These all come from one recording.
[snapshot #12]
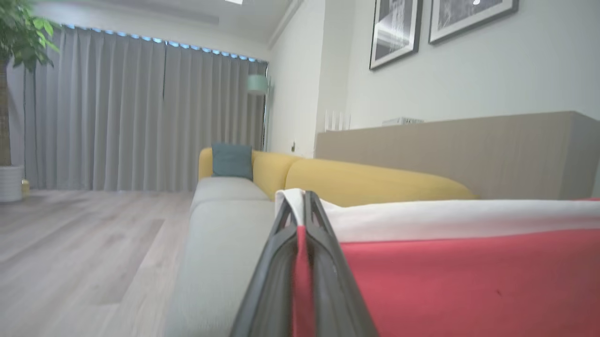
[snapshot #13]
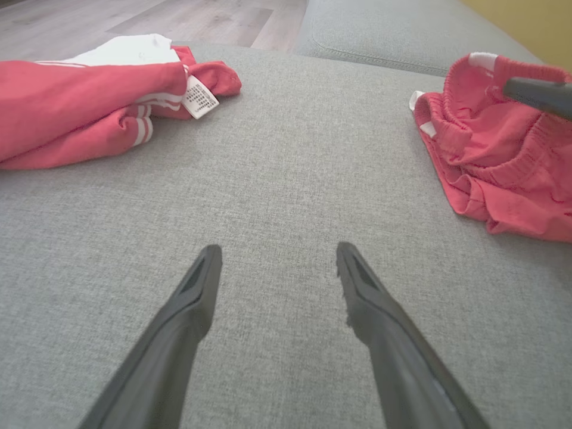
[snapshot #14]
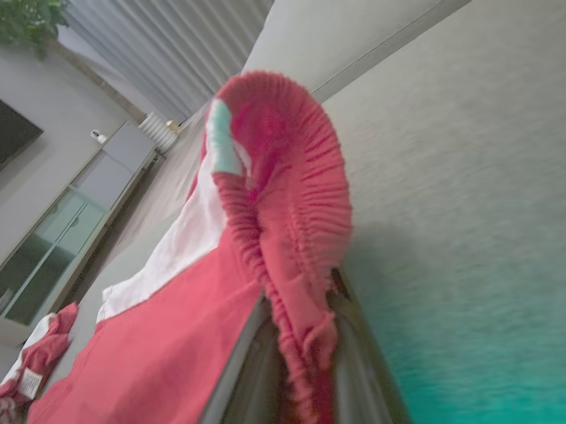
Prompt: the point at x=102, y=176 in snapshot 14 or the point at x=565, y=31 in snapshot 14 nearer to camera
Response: Closer: the point at x=565, y=31 in snapshot 14

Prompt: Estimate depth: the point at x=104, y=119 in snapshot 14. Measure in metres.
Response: About 3.12 m.

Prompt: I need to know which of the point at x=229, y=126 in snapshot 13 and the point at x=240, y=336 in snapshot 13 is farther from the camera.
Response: The farther one is the point at x=229, y=126 in snapshot 13.

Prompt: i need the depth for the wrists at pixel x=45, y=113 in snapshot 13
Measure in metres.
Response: About 0.17 m.

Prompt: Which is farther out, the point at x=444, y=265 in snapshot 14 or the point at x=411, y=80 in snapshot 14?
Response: The point at x=411, y=80 in snapshot 14 is more distant.

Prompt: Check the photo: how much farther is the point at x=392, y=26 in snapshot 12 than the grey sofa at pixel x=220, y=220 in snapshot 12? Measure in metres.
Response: 0.39 m more distance.

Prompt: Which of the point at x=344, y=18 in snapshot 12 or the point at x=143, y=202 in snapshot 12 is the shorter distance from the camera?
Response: The point at x=344, y=18 in snapshot 12, it seems.

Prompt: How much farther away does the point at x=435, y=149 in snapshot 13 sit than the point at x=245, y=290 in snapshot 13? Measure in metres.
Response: The point at x=435, y=149 in snapshot 13 is farther by 0.08 m.

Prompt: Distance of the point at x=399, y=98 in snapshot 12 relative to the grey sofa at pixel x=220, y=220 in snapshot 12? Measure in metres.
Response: It's about 1.28 m.

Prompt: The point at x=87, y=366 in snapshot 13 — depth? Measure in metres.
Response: Somewhere near 0.12 m.

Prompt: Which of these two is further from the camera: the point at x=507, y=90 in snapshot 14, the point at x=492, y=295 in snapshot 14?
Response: I'd go with the point at x=507, y=90 in snapshot 14.

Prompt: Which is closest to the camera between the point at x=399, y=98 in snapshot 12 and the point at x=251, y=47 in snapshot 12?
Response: The point at x=399, y=98 in snapshot 12 is the nearer one.

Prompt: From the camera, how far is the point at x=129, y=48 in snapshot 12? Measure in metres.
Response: Its depth is about 2.89 m.

